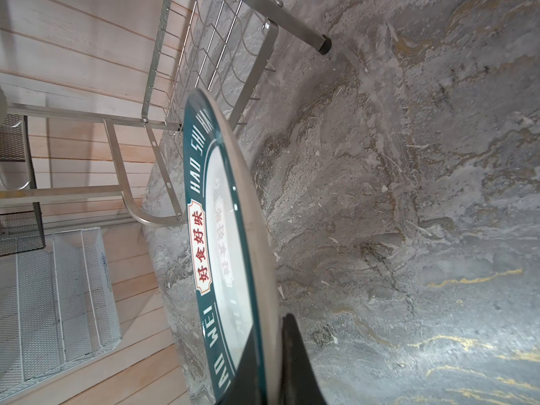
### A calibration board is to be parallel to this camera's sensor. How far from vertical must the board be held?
~43°

